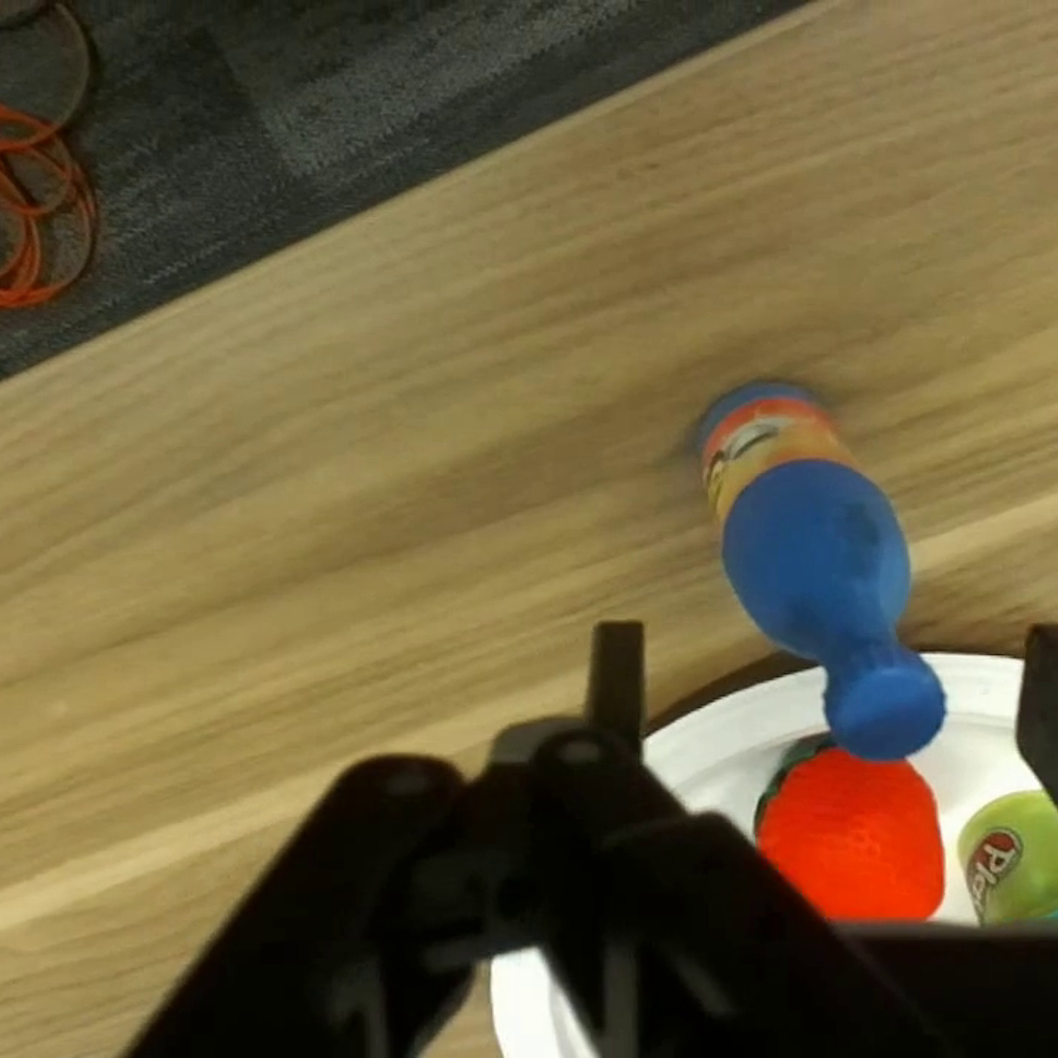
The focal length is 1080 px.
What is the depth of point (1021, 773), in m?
0.296
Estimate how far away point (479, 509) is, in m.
0.255
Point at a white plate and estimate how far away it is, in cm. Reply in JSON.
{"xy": [713, 754], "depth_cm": 26.6}
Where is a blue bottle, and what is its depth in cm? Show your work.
Position in the image: (817, 563)
Opposite edges: (746, 611), (901, 533)
Size in pixels = sqrt((901 - 746)^2 + (611 - 533)^2) = 174 px
Actual size: about 3.0 cm
Depth = focal length * actual size / size in pixels = 1080 * 3.0 / 174 = 18.6 cm
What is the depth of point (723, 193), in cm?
22.7
